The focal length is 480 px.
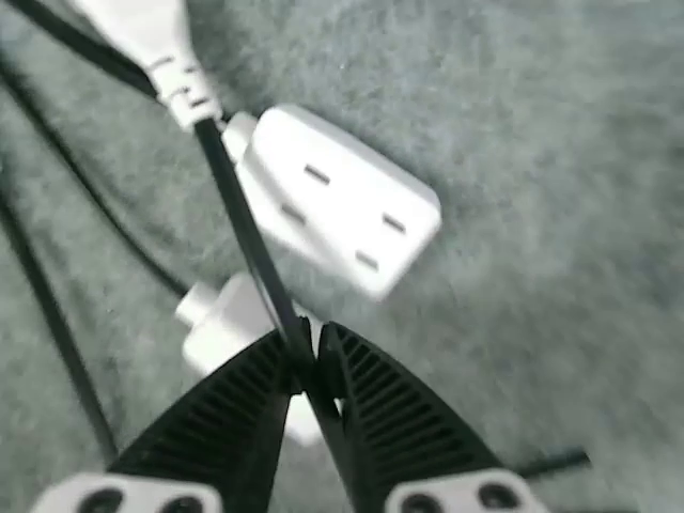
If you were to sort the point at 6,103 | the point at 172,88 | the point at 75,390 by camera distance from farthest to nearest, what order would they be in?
the point at 75,390, the point at 6,103, the point at 172,88

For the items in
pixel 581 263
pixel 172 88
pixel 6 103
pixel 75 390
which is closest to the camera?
pixel 172 88

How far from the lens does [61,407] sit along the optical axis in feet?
0.592

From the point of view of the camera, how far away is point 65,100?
0.428 feet

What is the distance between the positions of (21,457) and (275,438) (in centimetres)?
15.4

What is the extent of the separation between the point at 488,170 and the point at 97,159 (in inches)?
4.39

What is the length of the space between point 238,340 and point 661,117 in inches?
5.27

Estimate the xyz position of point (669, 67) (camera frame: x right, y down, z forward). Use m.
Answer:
(0.083, -0.050, 0.126)

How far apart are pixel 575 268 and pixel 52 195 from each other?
16.0 cm

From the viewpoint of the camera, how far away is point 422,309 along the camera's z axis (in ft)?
0.521

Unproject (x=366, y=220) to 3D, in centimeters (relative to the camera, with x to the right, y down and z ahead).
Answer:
(0.4, -0.9, 12.4)

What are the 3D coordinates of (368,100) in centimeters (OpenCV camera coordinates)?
(0.4, -4.2, 12.9)

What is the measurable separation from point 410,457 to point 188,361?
10.8cm

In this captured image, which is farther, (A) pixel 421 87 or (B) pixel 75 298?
(B) pixel 75 298

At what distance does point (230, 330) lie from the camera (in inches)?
5.58

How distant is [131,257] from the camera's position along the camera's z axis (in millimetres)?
151

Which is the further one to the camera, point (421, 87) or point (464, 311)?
point (464, 311)

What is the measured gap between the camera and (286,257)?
15.0 cm

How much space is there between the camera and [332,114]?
0.131 meters

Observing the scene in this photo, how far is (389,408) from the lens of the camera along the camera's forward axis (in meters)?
0.097

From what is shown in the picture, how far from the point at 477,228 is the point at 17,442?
7.62 inches

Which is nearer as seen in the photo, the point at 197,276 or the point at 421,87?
the point at 421,87

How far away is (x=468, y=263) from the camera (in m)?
0.151
